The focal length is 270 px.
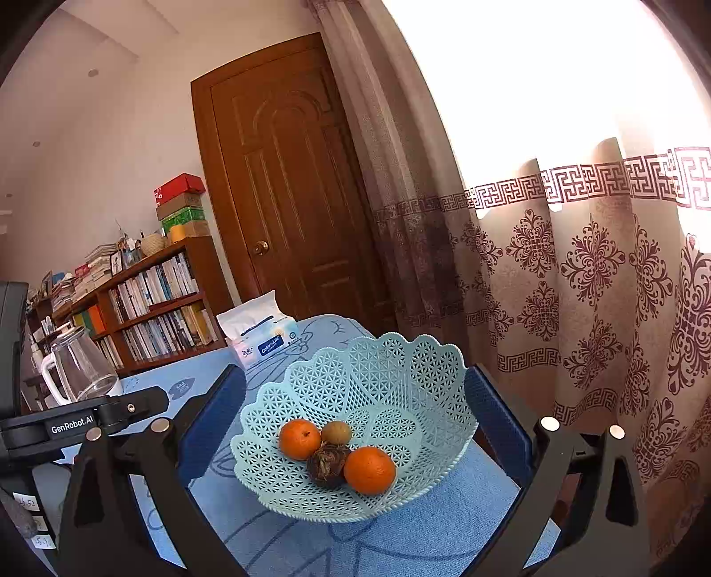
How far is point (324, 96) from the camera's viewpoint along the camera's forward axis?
1167 millimetres

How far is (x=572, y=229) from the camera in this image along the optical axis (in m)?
0.281

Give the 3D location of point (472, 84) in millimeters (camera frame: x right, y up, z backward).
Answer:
(275, 474, -448)

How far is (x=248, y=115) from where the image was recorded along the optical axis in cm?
117.3

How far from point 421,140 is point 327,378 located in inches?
31.71

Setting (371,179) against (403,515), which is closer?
(403,515)

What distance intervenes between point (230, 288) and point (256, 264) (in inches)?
7.82

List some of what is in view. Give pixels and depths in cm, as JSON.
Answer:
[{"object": "small tan fruit", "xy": [337, 432], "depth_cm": 22.1}, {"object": "fruit basket", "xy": [356, 400], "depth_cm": 28.9}]

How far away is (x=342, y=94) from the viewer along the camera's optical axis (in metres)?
0.943

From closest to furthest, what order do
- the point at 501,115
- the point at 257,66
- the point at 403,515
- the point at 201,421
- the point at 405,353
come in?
1. the point at 201,421
2. the point at 403,515
3. the point at 405,353
4. the point at 501,115
5. the point at 257,66

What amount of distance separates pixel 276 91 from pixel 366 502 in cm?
163.9

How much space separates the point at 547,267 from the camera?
484mm

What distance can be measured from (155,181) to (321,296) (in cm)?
122.1

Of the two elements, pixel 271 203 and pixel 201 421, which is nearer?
pixel 201 421

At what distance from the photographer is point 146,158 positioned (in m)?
1.171

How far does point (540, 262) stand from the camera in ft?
1.614

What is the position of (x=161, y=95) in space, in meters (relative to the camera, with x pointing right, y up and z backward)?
(-1.230, 1.259, -1.083)

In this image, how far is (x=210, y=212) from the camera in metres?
1.284
